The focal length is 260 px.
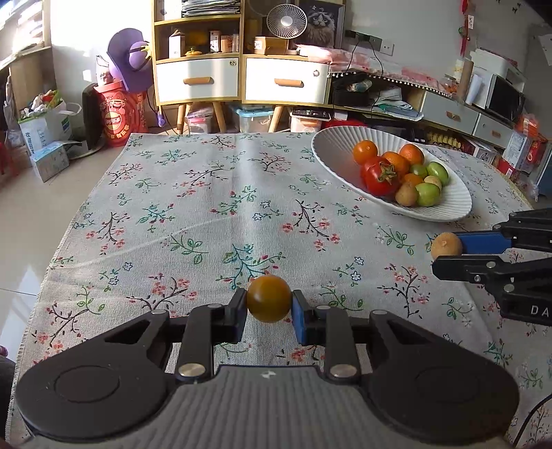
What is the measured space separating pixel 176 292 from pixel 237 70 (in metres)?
1.02

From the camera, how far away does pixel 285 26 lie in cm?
85.8

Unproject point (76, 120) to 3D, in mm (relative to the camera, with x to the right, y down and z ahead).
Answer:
(-1040, -631, 1000)

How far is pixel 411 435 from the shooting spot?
0.04 m

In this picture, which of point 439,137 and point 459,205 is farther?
point 439,137

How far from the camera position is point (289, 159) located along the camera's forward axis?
12.74 inches

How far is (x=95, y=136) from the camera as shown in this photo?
3.285 feet

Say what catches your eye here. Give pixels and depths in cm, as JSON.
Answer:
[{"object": "white ribbed bowl", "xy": [331, 148], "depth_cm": 29.2}, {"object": "red drum", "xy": [119, 117], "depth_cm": 97.4}, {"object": "small brown fruit", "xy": [446, 245], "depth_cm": 14.5}, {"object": "small yellow-orange fruit", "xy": [268, 297], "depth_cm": 13.9}, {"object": "flowered tablecloth", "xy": [207, 213], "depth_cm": 23.8}, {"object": "drawer cabinet", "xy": [241, 79], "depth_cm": 92.3}]

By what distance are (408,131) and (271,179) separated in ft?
4.07

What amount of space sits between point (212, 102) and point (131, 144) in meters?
0.82

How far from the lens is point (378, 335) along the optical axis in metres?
0.08

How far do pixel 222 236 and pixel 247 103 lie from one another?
103.4 centimetres

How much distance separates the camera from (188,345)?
0.236 ft

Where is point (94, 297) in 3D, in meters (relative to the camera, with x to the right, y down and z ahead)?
(-0.137, 0.048, 0.165)

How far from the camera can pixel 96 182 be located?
85.3 centimetres

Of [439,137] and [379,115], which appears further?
[439,137]

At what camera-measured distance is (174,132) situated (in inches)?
43.32
